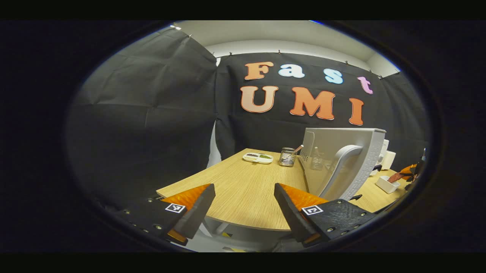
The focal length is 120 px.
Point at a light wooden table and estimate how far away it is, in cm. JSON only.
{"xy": [246, 189], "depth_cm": 35.1}
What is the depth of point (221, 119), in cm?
113.9
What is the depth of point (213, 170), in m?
0.475
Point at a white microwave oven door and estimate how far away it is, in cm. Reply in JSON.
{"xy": [341, 166], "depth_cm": 17.3}
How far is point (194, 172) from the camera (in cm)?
98.0
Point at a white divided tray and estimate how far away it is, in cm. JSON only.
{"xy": [258, 156], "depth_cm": 70.5}
